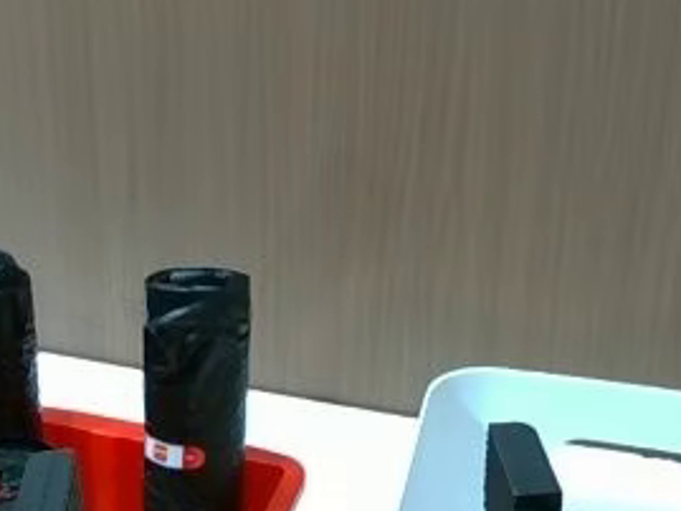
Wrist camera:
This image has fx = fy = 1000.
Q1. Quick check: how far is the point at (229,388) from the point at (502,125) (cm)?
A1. 22.8cm.

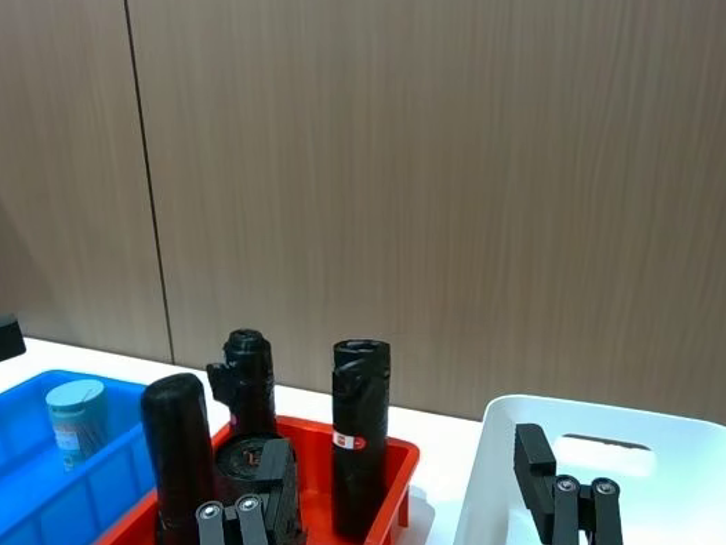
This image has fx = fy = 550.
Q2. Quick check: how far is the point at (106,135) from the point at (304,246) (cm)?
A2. 29.2cm.

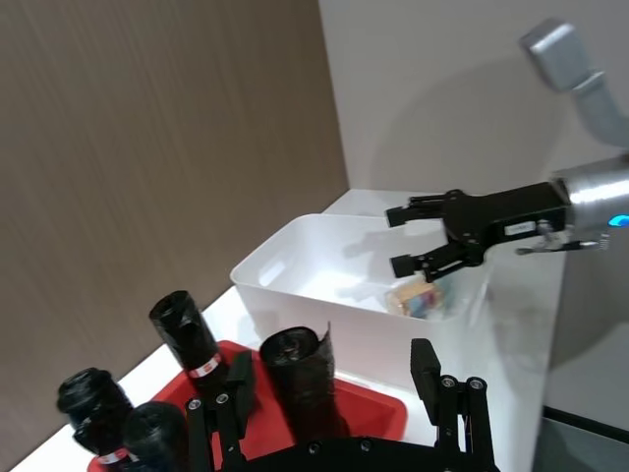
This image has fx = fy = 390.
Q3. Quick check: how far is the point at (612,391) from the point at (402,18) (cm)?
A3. 95.7cm.

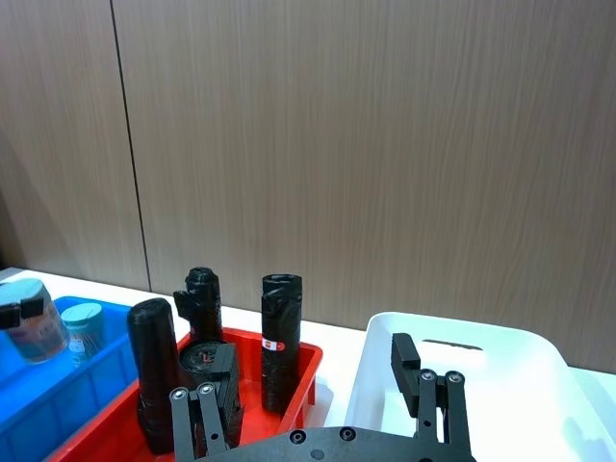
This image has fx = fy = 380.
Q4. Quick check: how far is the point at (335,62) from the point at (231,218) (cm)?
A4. 29.6cm.

